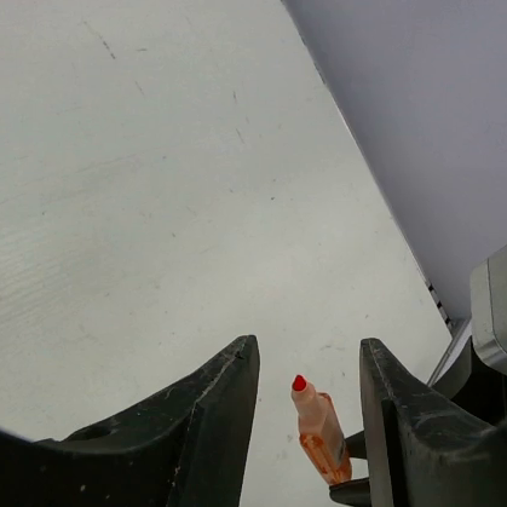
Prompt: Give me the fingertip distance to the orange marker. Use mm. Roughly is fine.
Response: 82 millimetres

